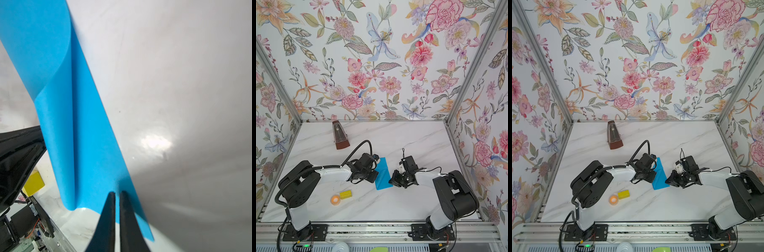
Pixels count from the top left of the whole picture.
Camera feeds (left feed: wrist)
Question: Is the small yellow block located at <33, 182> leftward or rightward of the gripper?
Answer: That's left.

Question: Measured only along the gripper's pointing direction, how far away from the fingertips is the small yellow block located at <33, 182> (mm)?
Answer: 116 millimeters forward.

